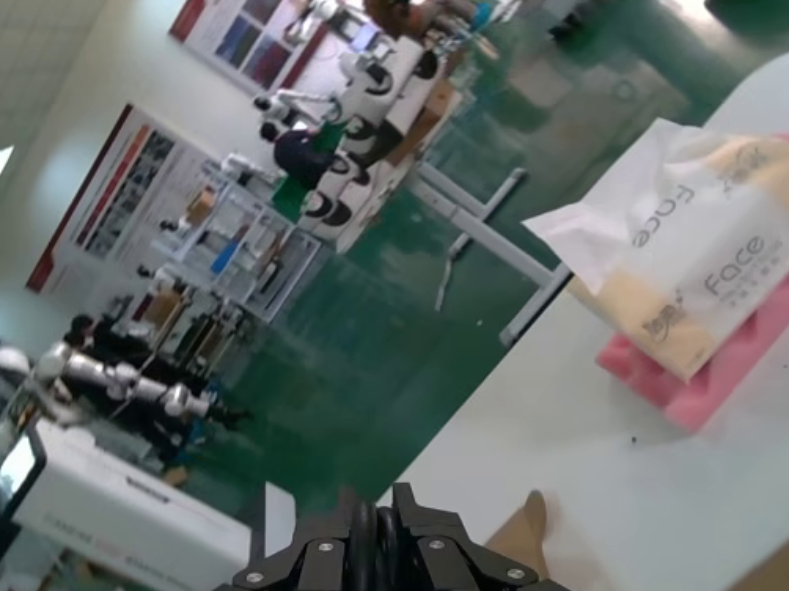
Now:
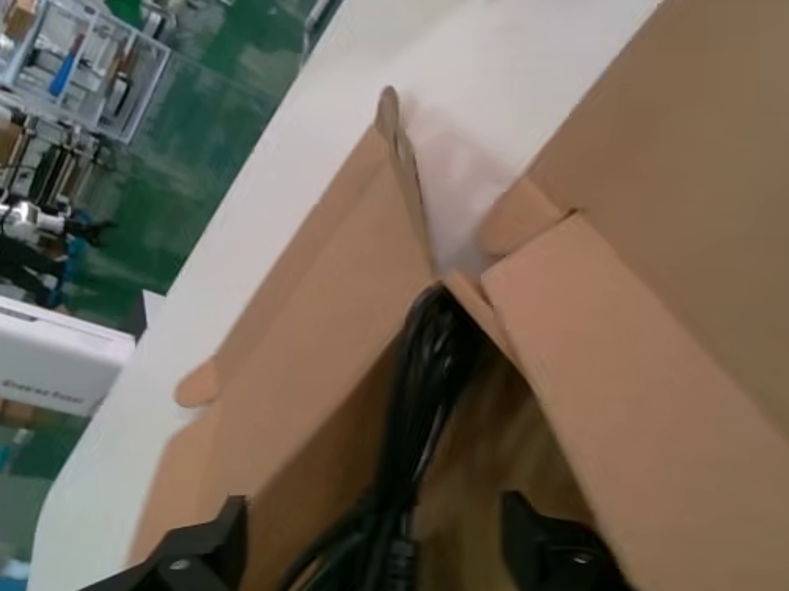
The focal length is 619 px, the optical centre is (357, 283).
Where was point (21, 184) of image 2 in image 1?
[169, 344]
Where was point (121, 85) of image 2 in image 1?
[272, 267]
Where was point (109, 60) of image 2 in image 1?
[265, 245]
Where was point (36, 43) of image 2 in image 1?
[208, 226]
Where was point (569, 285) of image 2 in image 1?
out of view
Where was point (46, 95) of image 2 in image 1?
[208, 271]
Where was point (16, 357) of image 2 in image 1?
[143, 534]
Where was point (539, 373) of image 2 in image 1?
out of view
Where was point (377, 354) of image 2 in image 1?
out of view
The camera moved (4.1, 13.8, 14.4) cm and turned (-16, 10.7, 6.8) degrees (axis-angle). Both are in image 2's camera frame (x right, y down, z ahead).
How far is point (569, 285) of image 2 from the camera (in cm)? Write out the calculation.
In image 1: out of view, so can't triangulate
Estimated depth ≈ 21.1 cm
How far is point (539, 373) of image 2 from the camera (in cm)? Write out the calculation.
In image 1: out of view, so can't triangulate
Estimated depth ≈ 18.2 cm
